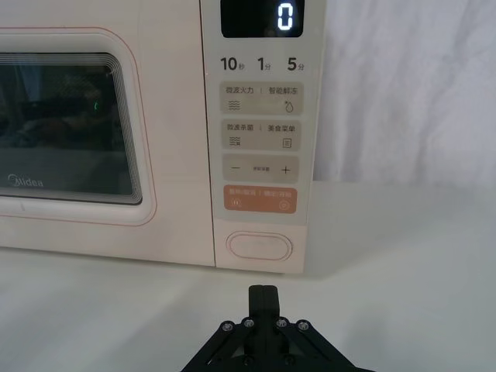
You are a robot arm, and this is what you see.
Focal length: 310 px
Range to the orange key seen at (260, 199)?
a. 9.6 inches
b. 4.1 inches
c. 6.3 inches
a
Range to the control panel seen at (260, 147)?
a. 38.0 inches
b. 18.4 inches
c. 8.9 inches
c
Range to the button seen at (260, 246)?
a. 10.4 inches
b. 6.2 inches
a
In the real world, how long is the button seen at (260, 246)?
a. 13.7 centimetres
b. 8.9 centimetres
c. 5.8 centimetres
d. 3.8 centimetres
c
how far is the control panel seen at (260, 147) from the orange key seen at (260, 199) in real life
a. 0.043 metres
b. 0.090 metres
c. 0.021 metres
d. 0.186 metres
a
